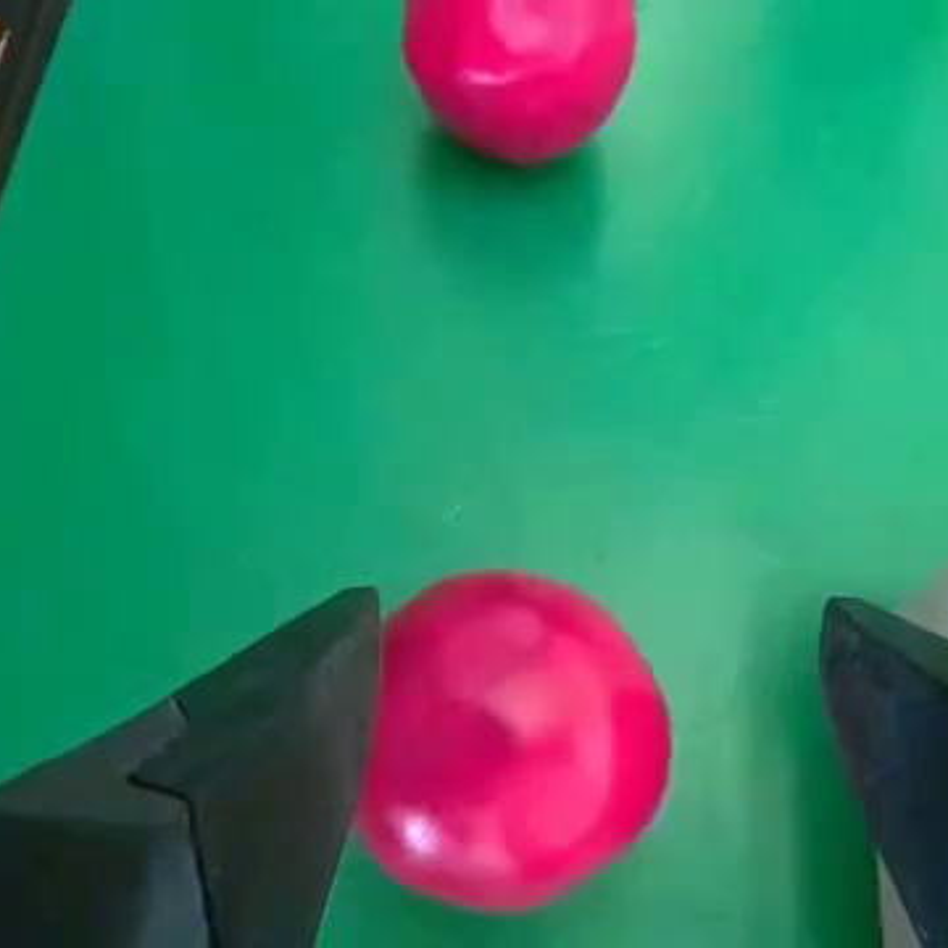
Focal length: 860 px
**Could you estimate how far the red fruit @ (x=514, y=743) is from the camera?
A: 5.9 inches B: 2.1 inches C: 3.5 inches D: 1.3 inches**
A

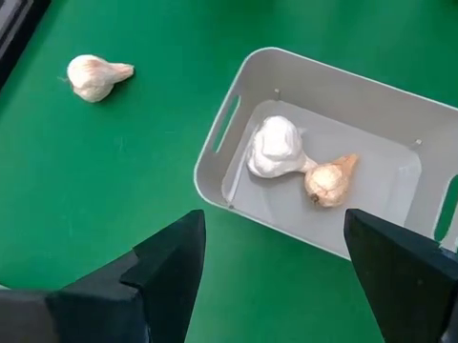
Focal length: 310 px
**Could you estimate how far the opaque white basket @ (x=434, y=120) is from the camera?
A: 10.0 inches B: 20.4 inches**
A

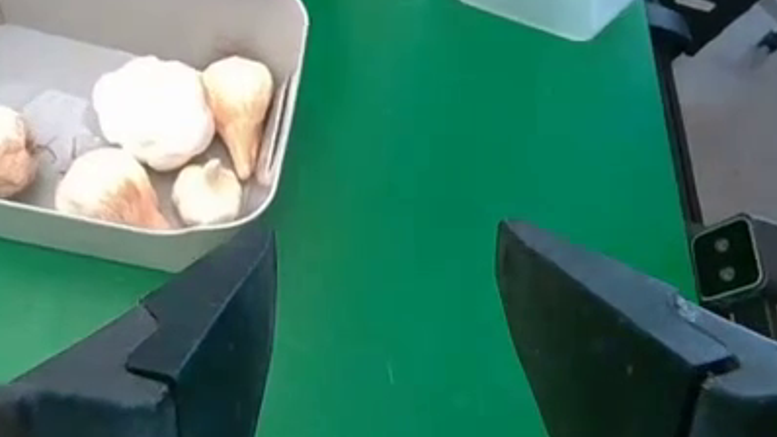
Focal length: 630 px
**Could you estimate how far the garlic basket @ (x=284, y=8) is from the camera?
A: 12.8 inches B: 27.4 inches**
A

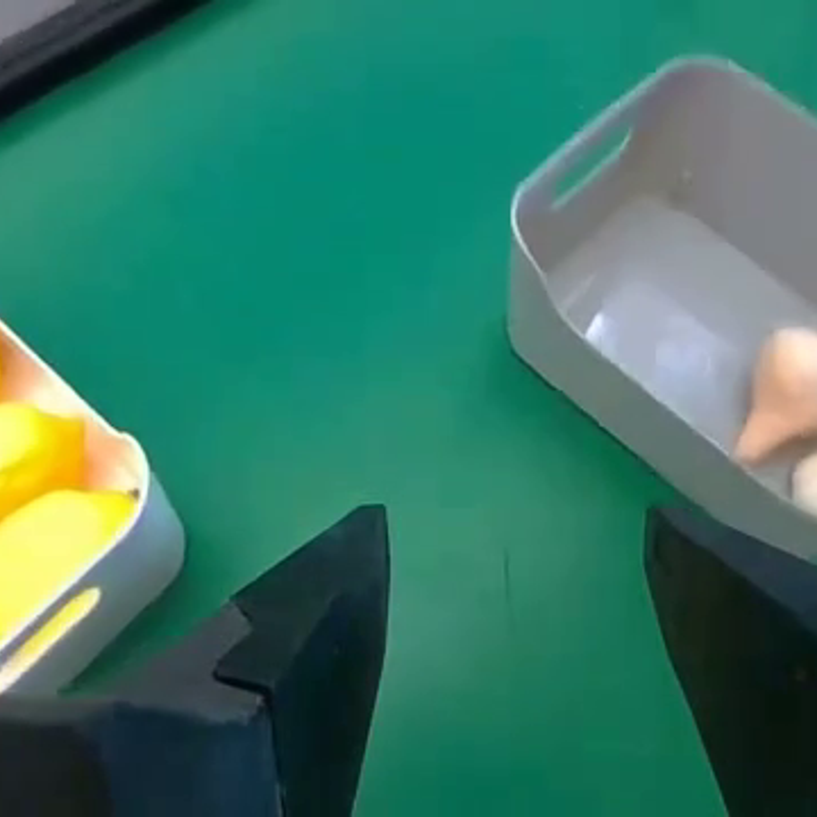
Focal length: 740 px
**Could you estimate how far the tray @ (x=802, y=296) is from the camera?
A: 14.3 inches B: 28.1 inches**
A

